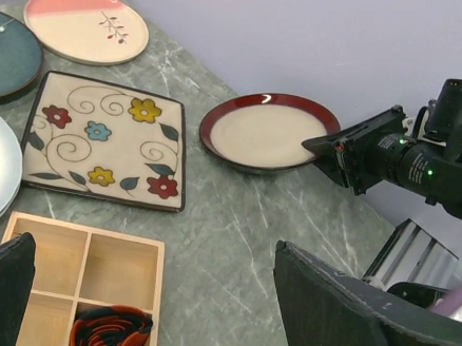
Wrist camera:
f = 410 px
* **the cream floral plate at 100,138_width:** 0.212 meters
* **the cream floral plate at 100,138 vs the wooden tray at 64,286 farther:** The cream floral plate
